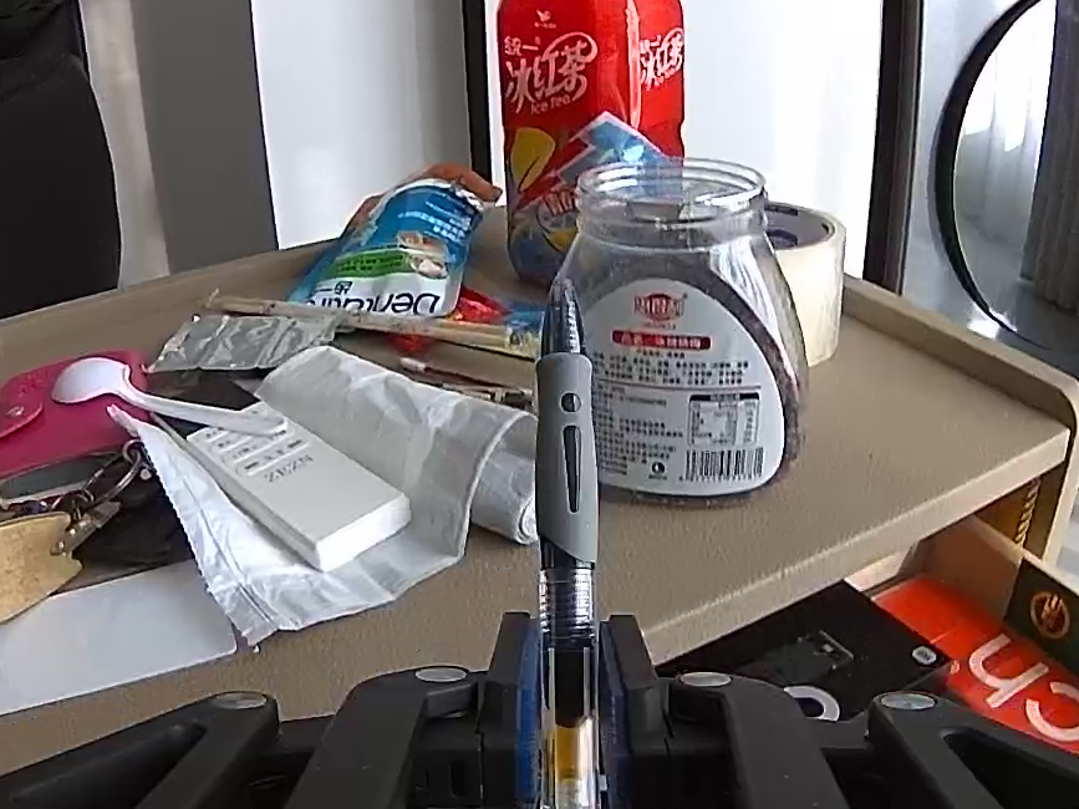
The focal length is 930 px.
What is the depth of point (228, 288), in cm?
51.8
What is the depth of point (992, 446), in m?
0.34
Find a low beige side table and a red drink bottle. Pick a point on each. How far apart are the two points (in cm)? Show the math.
Low beige side table: at (887, 434), depth ≈ 34.8 cm
Red drink bottle: at (591, 61), depth ≈ 41.8 cm
Gap in the image plane ≈ 20.7 cm
Depth gap = 41.8 - 34.8 = 7.0 cm
Distance = √(gap in the image plane² + depth gap²) = √(20.7² + 7.0²) = 21.9 cm
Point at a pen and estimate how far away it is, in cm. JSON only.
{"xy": [566, 447], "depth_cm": 13.4}
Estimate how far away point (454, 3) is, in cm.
103.4
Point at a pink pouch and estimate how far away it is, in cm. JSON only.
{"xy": [47, 422], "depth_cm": 34.5}
